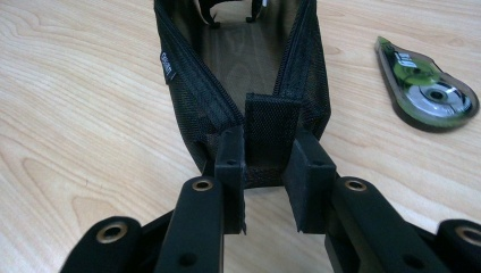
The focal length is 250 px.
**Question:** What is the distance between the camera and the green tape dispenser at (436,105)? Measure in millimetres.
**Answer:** About 165 millimetres.

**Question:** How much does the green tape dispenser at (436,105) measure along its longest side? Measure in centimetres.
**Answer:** About 7.7 centimetres.

